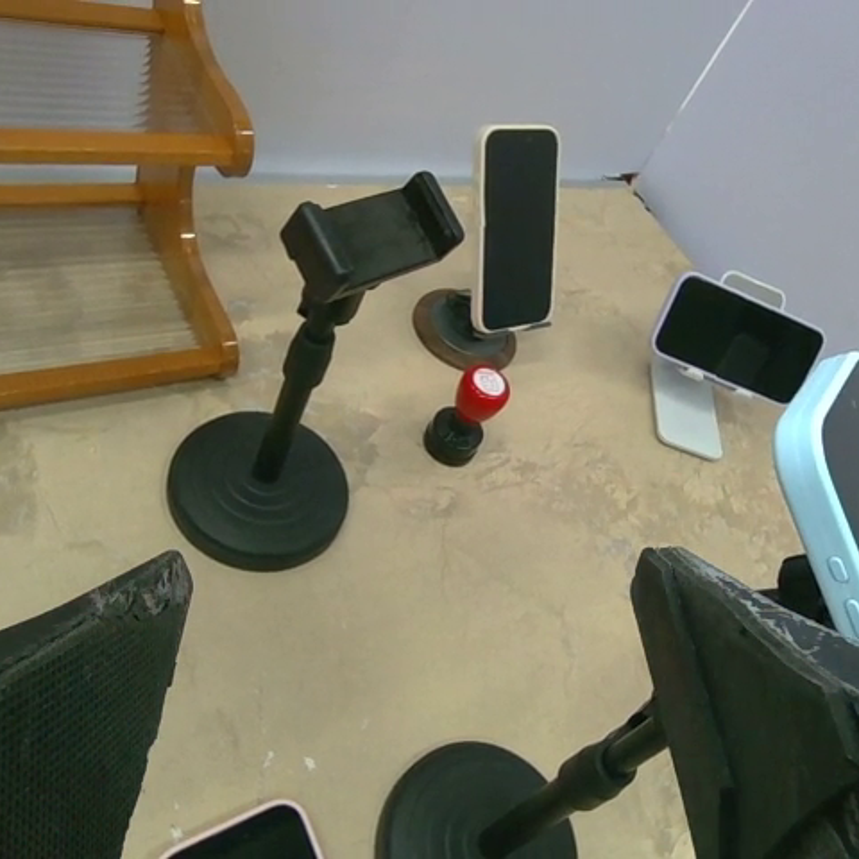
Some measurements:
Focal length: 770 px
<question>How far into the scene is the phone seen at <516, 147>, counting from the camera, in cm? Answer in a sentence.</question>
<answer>The camera is separated from the phone seen at <516, 147> by 54.9 cm.</answer>
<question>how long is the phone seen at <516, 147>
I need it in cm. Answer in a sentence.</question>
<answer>The span of the phone seen at <516, 147> along its longest direction is 14.8 cm.</answer>
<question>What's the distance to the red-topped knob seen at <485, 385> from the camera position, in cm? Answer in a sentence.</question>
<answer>The red-topped knob seen at <485, 385> has a depth from the camera of 52.0 cm.</answer>
